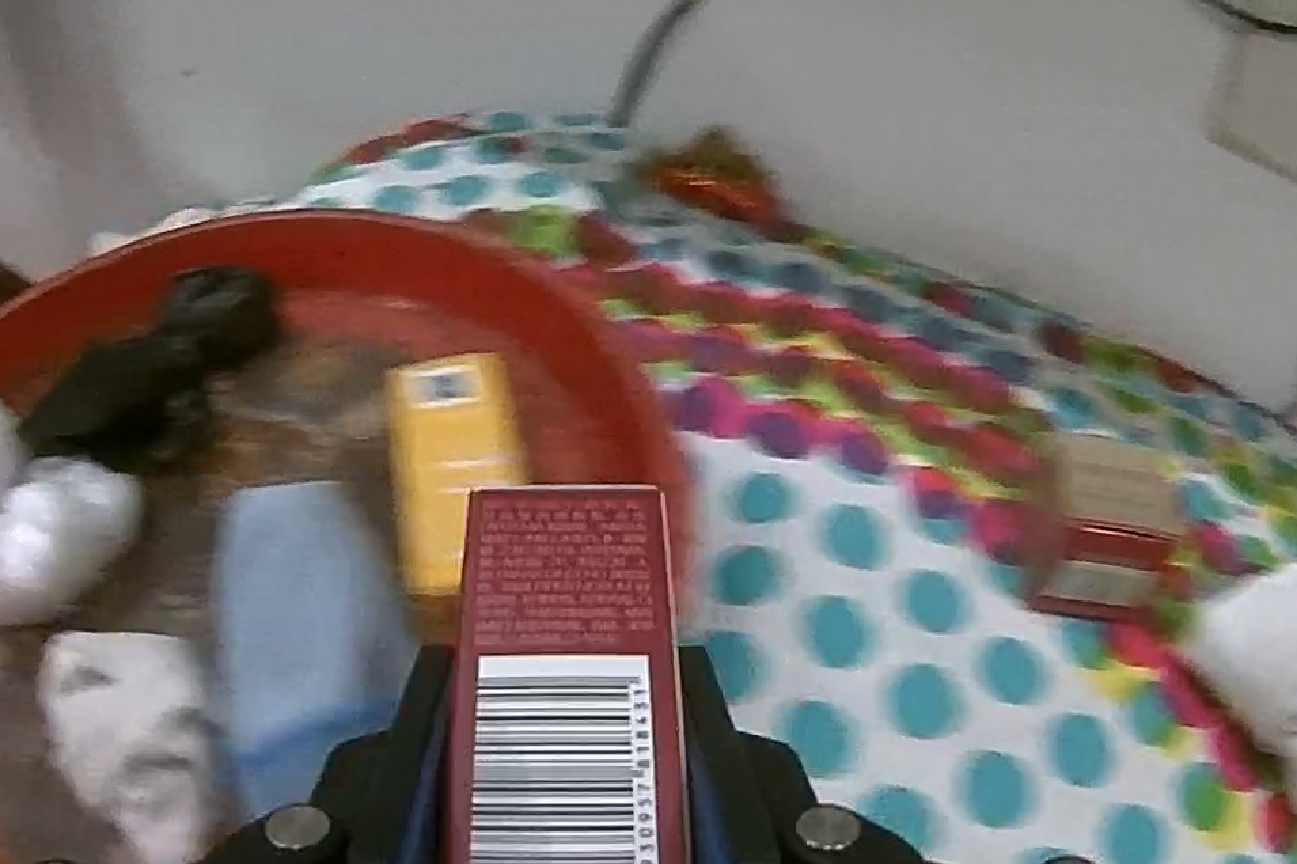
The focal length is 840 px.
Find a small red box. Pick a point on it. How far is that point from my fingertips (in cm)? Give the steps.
Where the fingertips would meet: pixel (565, 675), depth ~ 12.9 cm
Small red box: pixel (561, 754), depth ~ 9.3 cm
Forward = object depth - fingertip depth = 9.3 - 12.9 = -3.6 cm
Right of the fingertips ~ -0.1 cm
Down from the fingertips ~ 0.0 cm
Straight-line distance = sqrt(forward**2 + right**2 + down**2) = sqrt((-3.6)**2 + (-0.1)**2 + 0.0**2) = 3.6 cm
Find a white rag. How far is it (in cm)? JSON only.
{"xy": [124, 698], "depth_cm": 18.9}
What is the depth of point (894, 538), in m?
0.26
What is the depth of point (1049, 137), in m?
0.30
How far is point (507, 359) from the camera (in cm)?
32.9
